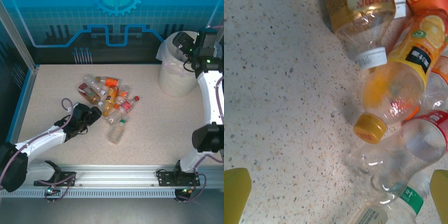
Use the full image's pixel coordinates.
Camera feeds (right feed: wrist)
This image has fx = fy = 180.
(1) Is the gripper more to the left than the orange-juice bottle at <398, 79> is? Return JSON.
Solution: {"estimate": true}
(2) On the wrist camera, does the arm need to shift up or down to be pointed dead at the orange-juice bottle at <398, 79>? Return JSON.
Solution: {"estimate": "up"}
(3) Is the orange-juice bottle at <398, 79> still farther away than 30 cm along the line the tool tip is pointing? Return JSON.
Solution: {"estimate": false}
